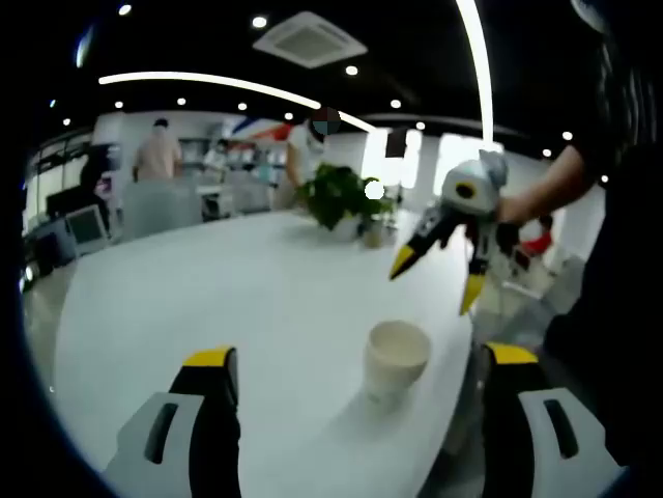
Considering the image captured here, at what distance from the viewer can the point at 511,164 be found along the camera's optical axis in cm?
367.4

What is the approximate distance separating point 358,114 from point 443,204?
5.44 m

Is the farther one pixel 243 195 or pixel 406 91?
pixel 406 91

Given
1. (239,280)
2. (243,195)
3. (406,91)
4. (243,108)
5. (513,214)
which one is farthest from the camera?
(243,108)

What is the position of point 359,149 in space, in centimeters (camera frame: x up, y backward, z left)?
(274.1, -532.9, -14.8)

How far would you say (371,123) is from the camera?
497.7 cm

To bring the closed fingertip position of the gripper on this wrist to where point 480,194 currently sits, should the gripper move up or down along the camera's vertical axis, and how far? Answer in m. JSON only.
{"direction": "up", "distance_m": 0.120}

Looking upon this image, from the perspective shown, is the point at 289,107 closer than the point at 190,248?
No

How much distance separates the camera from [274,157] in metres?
4.58

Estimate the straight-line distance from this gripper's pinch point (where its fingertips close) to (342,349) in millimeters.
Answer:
246

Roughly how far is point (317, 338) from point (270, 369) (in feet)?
0.35

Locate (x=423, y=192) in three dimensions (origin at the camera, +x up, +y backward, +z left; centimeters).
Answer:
(144.0, -480.4, -159.4)

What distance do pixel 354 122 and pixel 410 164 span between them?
5.878 ft

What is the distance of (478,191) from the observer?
218mm

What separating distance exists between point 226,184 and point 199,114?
285.5 cm

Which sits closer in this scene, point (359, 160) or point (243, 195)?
point (243, 195)

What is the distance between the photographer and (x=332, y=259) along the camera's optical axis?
0.71 meters

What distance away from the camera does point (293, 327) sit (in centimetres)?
38.0

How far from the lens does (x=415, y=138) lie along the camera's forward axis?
4633mm

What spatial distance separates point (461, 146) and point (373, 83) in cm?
245.0

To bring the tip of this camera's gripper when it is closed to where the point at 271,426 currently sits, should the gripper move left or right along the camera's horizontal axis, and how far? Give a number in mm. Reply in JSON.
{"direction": "left", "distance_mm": 96}

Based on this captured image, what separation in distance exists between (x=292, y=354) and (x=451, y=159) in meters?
5.20

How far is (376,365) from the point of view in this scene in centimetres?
20.5

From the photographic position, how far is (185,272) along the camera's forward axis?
481mm

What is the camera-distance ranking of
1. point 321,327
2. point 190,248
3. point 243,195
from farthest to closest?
1. point 243,195
2. point 190,248
3. point 321,327

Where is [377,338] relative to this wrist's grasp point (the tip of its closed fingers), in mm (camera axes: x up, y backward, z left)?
(-42, -107, -28)

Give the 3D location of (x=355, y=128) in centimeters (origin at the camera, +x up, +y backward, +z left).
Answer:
(341.9, -527.6, -4.1)
